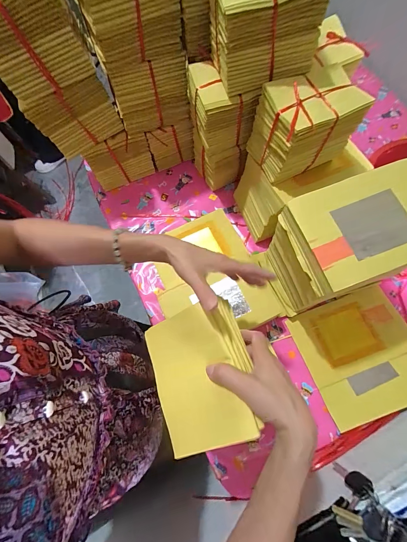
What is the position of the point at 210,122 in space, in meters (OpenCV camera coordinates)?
(0.014, -0.304, 0.521)

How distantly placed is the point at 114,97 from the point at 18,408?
59.9 centimetres

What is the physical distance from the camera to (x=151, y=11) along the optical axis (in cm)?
44.7

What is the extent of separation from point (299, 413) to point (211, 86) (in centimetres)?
56.9

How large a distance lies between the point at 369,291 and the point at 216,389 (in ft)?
1.65

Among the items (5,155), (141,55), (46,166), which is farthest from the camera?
(46,166)

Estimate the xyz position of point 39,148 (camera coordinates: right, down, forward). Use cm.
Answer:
(-109.3, -81.4, 169.4)

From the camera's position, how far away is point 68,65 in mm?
465

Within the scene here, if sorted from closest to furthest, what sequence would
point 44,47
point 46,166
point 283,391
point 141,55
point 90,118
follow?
1. point 283,391
2. point 44,47
3. point 141,55
4. point 90,118
5. point 46,166

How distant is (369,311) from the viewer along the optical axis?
0.61 meters

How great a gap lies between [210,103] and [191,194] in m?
0.28

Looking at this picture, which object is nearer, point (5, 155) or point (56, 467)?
point (56, 467)

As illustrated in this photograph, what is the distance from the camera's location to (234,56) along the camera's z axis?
421 millimetres

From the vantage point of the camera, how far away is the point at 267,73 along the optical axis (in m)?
0.46

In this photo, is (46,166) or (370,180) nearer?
(370,180)

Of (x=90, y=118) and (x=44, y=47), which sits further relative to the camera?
(x=90, y=118)

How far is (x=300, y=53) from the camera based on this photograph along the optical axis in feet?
1.44

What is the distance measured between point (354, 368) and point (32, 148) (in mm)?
2118

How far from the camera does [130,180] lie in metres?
0.73

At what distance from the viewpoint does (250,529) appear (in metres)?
0.24

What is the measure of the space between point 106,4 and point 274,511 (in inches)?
28.47

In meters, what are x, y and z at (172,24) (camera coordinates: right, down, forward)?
(-0.058, -0.459, 0.473)

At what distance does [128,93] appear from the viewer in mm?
547
